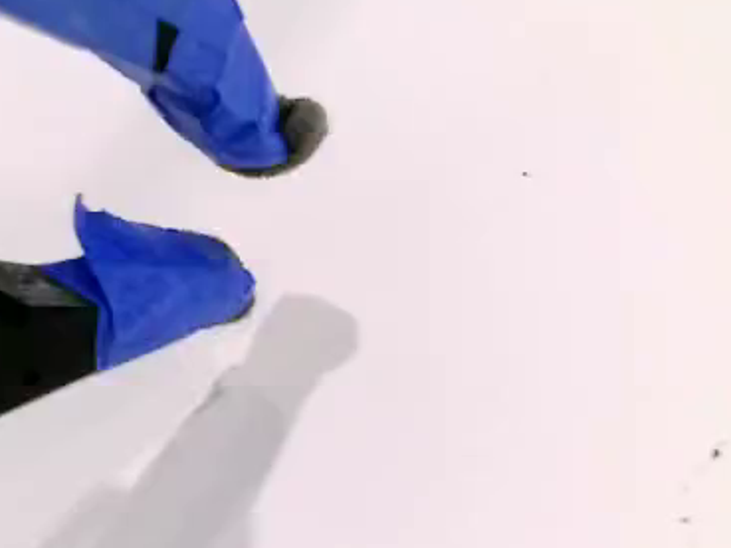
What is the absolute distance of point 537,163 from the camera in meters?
0.17

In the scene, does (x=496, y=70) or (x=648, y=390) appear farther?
(x=496, y=70)

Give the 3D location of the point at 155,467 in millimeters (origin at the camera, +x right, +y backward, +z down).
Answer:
(-38, -152, 39)

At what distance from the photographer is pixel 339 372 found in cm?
15.5

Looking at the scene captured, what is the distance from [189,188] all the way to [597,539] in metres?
0.12

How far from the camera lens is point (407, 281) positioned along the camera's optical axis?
0.16 metres

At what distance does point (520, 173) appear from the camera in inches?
6.87

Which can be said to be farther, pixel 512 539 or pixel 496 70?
pixel 496 70

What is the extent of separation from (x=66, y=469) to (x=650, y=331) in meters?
0.11

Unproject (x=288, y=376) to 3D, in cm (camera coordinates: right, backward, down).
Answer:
(-1.4, -15.7, 2.1)

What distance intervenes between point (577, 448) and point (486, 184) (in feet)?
0.21

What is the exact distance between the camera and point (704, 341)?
0.459ft

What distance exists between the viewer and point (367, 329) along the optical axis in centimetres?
15.9

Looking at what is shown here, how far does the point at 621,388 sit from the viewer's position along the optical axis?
138 millimetres

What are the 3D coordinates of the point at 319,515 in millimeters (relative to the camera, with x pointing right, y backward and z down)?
(-8, -137, 44)

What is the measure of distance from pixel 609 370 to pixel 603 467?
1.8 cm

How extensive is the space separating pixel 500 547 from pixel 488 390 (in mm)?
28

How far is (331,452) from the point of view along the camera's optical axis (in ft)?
0.47

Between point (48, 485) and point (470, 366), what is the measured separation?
0.08 m

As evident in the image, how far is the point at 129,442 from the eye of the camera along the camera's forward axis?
0.16 m
